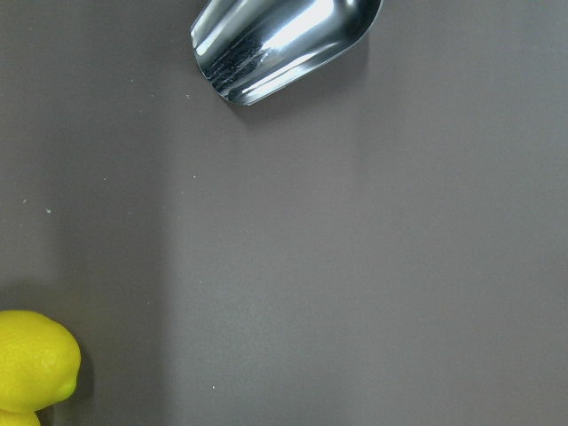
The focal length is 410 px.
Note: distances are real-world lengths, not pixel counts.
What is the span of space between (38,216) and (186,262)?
12.3 centimetres

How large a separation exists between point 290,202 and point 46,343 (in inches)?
8.28

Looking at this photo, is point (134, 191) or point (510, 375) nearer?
point (134, 191)

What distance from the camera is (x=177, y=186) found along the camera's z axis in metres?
0.333

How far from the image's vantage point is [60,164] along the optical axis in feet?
1.066

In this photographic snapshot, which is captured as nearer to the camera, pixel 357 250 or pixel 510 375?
pixel 357 250

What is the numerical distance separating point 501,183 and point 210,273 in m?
0.259

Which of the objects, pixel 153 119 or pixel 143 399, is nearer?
pixel 153 119

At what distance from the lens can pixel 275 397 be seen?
1.182 feet

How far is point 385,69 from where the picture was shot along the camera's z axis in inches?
13.07

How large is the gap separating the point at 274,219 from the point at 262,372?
0.441 ft

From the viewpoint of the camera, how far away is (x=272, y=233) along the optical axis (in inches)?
13.48

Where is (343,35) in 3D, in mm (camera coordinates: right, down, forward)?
(42, -127, 297)

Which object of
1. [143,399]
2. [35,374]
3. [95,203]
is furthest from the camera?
[143,399]

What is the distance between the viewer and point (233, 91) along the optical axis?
0.315m

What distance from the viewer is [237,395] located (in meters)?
0.358

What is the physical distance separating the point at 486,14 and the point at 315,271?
0.828ft

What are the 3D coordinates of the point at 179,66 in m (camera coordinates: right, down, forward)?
(-0.083, -0.114, 0.321)

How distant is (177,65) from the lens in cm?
32.1

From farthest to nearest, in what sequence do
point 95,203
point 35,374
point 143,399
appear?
point 143,399
point 95,203
point 35,374

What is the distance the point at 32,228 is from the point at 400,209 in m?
0.302

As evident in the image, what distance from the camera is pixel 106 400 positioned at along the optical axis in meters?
0.351

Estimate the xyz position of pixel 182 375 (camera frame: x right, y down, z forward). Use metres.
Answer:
(-0.088, 0.141, 0.352)
